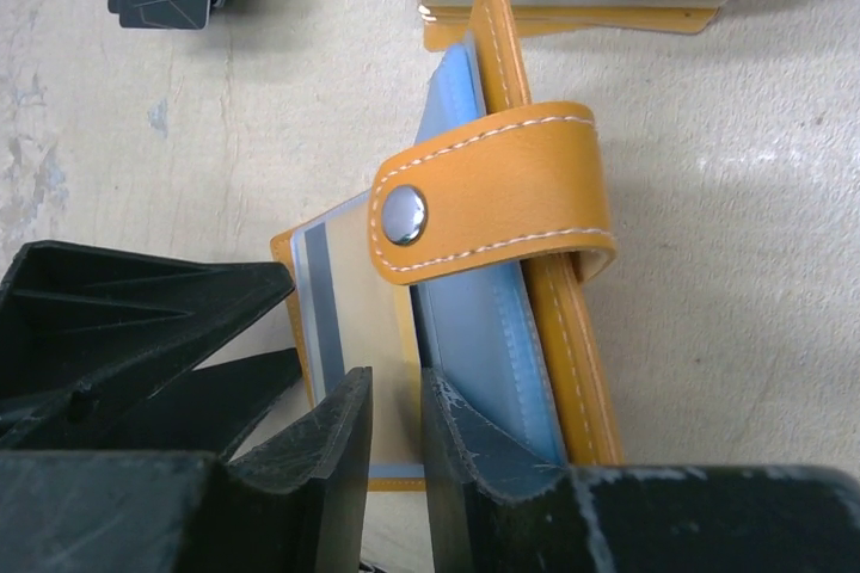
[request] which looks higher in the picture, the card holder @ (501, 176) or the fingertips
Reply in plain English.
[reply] The card holder @ (501, 176) is higher in the picture.
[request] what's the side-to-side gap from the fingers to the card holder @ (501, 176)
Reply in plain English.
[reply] Maybe 0.7 inches right.
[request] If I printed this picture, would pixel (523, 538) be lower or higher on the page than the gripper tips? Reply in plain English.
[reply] In the picture, pixel (523, 538) appears lower than the gripper tips.
